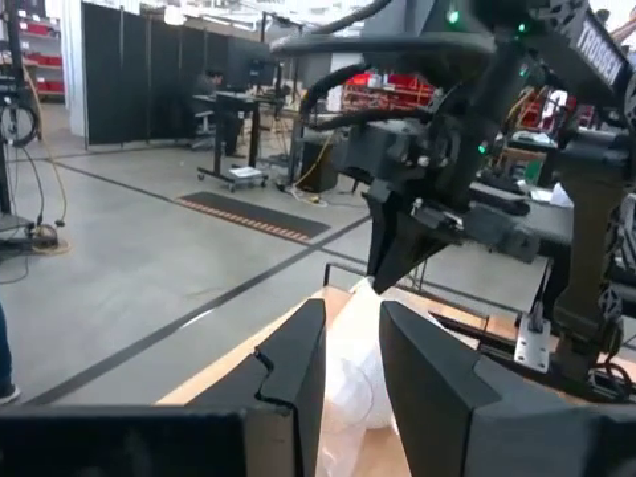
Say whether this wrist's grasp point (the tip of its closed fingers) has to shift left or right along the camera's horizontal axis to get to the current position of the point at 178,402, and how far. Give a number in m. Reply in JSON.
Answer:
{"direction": "left", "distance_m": 0.119}

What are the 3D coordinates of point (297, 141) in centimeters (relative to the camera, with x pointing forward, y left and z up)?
(503.7, 24.3, 114.0)

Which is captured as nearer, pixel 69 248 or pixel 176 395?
pixel 176 395

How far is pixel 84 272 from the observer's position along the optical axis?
2572 mm

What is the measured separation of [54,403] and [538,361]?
168.3cm

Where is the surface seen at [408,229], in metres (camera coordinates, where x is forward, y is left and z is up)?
(0.327, -0.069, 0.007)

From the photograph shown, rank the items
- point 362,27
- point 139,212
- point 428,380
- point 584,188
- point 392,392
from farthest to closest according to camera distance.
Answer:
point 139,212 → point 584,188 → point 362,27 → point 392,392 → point 428,380

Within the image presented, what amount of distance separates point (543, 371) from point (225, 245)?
2.803 m

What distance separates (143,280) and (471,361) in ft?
9.019

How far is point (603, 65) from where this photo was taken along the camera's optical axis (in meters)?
0.377

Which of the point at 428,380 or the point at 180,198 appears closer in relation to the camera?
the point at 428,380

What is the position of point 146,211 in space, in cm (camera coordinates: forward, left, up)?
(369.3, 148.4, 23.5)

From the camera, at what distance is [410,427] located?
0.081 meters

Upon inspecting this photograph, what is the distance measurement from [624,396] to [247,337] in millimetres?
1770

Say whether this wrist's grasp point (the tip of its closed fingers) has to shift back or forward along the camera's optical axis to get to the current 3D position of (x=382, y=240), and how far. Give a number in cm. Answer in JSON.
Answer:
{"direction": "forward", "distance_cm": 24.0}

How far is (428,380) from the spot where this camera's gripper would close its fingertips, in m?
0.039

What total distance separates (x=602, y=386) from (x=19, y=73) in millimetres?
3038

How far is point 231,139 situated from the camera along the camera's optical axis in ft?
16.670

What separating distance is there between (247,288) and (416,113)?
243.9 centimetres

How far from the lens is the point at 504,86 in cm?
30.4

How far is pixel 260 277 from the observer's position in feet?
9.314

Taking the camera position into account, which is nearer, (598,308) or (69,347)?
(598,308)

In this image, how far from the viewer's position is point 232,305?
2.465 meters

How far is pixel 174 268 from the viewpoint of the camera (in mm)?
2793

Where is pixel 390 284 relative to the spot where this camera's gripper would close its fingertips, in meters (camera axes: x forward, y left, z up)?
(0.246, -0.050, -0.018)

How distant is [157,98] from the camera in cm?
551.4

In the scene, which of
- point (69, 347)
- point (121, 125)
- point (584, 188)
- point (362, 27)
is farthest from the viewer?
point (121, 125)
